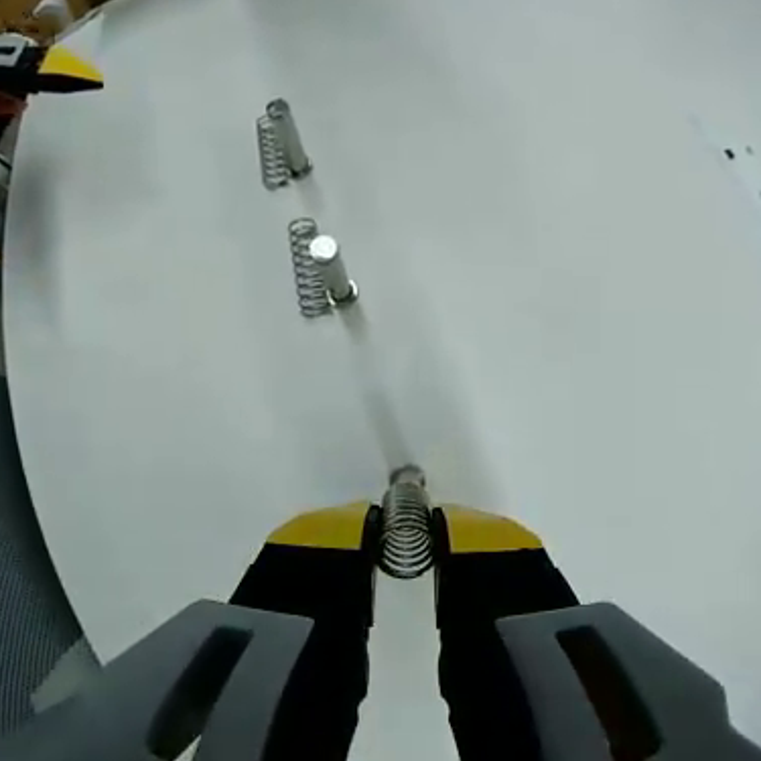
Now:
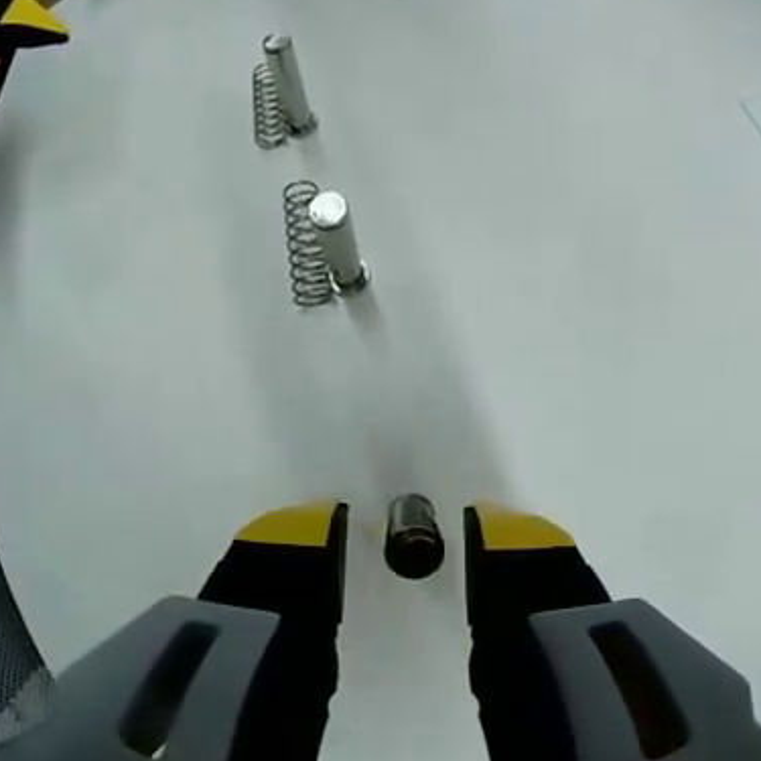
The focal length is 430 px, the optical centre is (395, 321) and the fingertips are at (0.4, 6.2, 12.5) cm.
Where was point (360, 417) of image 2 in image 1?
[356, 407]
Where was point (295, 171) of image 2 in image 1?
[296, 209]
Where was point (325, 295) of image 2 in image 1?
[324, 308]
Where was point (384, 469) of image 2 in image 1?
[379, 455]
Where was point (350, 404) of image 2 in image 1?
[347, 396]
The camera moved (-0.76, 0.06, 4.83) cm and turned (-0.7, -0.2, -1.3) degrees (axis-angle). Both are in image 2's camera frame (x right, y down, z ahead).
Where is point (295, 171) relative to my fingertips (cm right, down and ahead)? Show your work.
Same point in image 1: (296, 209)
Lens distortion: too large to triangulate
Estimated depth ≈ 19.0 cm
Right of the camera ≈ -4.7 cm
Down from the camera ≈ -7.1 cm
Offset = (right, down, depth) − fingertips = (-4.7, -7.1, 19.0) − (0.4, 6.2, 12.5) = (-5.1, -13.3, 6.5) cm
Is that point where the fingertips would close? no
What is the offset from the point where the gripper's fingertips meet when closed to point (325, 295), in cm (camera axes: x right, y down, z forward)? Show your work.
Same point in image 1: (324, 308)
Lens distortion: small
With the camera's turn undone = (324, 308) rotated by (0.7, 0.2, 1.3) degrees = (326, 301)
Parallax in y = 301 − 295 = 6 px, too small to triangulate
Estimated depth ≈ 17.4 cm
Right of the camera = (x − centre x) × depth ÷ focal length = (325 − 395) × 17.4 ÷ 430 = -2.8 cm
Down from the camera = (y − centre y) × depth ÷ focal length = (295 − 321) × 17.4 ÷ 430 = -1.1 cm
Offset = (right, down, depth) − fingertips = (-2.8, -1.1, 17.4) − (0.4, 6.2, 12.5) = (-3.2, -7.3, 4.9) cm
Is that point where the fingertips would close? no
